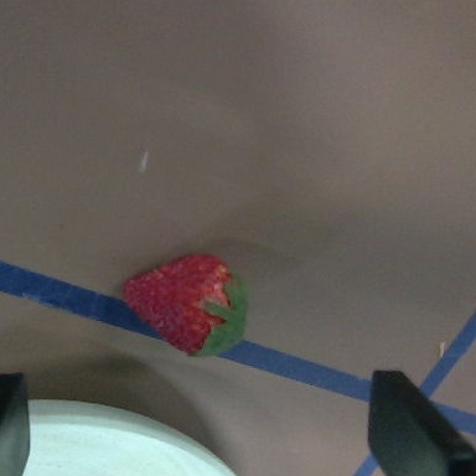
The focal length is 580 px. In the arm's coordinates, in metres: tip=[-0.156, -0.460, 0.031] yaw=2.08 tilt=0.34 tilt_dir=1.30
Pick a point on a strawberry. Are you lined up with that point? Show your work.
Strawberry: pixel (187, 304)
Spot straight below the gripper: (186, 351)
Offset right in the picture ≈ 0.001 m
Offset up in the picture ≈ 0.014 m
Picture right, in the arm's axes = (cos(yaw), sin(yaw)) = (cos(2.08), sin(2.08)) = (-0.487, 0.873)
Picture up, in the arm's axes = (-sin(yaw), cos(yaw)) = (-0.873, -0.487)
Move = offset right × picture right + offset up × picture up = 0.001 × (-0.487, 0.873) + 0.014 × (-0.873, -0.487) = (-0.013, -0.006) m
Target = tip + move = (-0.156, -0.460) + (-0.013, -0.006) = (-0.169, -0.466) m
Distance to move = √((-0.013)² + (-0.006)²) = 0.014 m
Lined up (within 0.02 m)? 0.014 < 0.02, so yes
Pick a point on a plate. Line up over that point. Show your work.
Plate: pixel (110, 471)
Spot straight below the gripper: (186, 351)
Offset right in the picture ≈ -0.023 m
Offset up in the picture ≈ -0.063 m
Picture right, in the arm's axes = (cos(yaw), sin(yaw)) = (cos(2.08), sin(2.08)) = (-0.487, 0.873)
Picture up, in the arm's axes = (-sin(yaw), cos(yaw)) = (-0.873, -0.487)
Move = offset right × picture right + offset up × picture up = -0.023 × (-0.487, 0.873) + (-0.063) × (-0.873, -0.487) = (0.066, 0.011) m
Target = tip + move = (-0.156, -0.460) + (0.066, 0.011) = (-0.090, -0.449) m
Distance to move = √(0.066² + 0.011²) = 0.067 m
Lined up before moving (within 0.02 m)? 0.067 ≥ 0.02, so no
